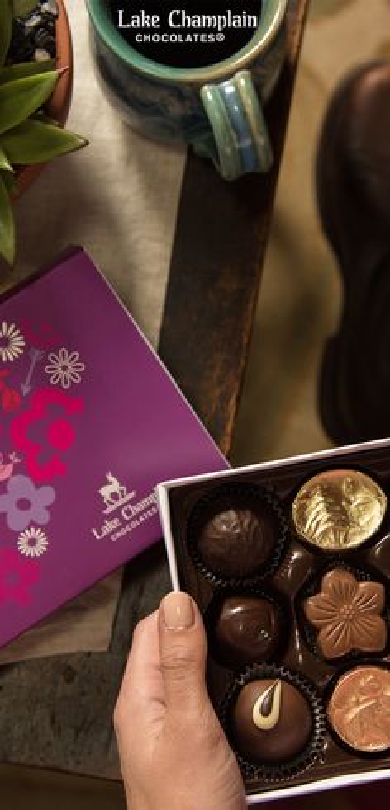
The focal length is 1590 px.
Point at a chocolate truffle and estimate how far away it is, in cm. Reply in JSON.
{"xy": [339, 510], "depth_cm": 56.8}
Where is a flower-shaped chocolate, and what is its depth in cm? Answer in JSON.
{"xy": [347, 614], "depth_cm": 55.9}
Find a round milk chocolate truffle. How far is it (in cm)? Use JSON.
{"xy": [271, 721], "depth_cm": 54.7}
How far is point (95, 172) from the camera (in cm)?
59.1
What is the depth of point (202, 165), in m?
0.589
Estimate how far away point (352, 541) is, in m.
0.566
